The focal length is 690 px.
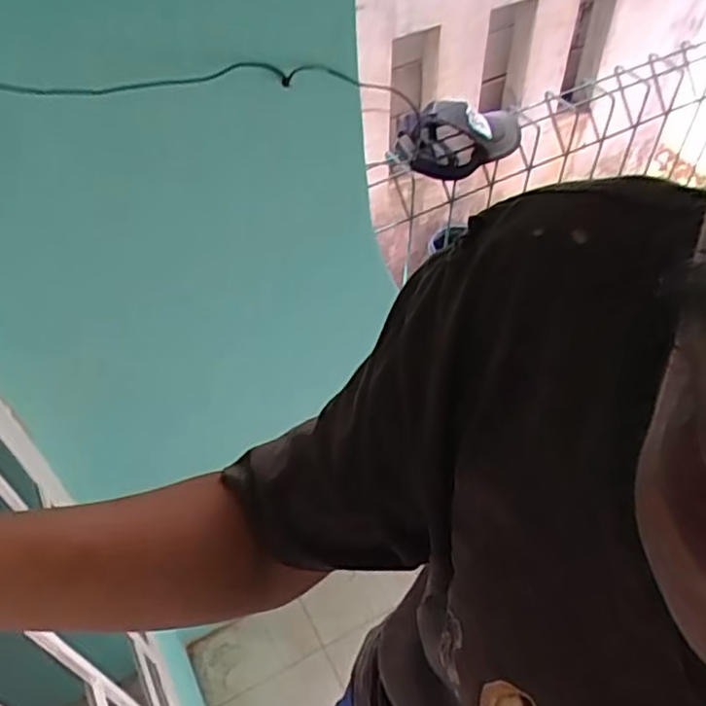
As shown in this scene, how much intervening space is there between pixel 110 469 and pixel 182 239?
56.6 centimetres

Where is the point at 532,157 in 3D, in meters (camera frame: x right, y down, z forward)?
(0.334, -0.364, 1.288)

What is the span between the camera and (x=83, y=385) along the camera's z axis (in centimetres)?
137.1

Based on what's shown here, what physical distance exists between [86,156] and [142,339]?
0.492m

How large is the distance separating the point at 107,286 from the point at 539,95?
1.482m

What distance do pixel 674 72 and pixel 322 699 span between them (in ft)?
6.656

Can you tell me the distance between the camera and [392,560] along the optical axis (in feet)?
1.292

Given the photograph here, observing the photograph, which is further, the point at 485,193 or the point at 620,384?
the point at 485,193

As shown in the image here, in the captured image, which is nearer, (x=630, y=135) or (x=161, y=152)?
(x=161, y=152)

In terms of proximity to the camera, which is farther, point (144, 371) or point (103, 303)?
point (144, 371)

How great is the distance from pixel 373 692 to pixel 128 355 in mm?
989

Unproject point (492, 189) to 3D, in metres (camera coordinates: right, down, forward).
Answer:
(0.256, -0.301, 1.272)

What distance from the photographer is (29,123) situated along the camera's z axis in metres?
0.859

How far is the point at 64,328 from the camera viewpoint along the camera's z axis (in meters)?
1.268

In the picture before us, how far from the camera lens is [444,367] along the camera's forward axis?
0.291m

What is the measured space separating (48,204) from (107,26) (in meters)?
0.267

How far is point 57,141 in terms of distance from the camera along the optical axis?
90.5 centimetres

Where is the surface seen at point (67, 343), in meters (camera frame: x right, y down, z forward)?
(-0.534, -0.017, 1.295)

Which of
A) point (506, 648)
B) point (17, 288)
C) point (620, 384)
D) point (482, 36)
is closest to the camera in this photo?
point (620, 384)

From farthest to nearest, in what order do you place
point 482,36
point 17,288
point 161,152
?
point 482,36
point 17,288
point 161,152

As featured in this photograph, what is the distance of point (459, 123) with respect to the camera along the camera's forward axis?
47.50 inches

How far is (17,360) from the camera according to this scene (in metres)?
1.259

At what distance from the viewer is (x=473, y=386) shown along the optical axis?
283mm
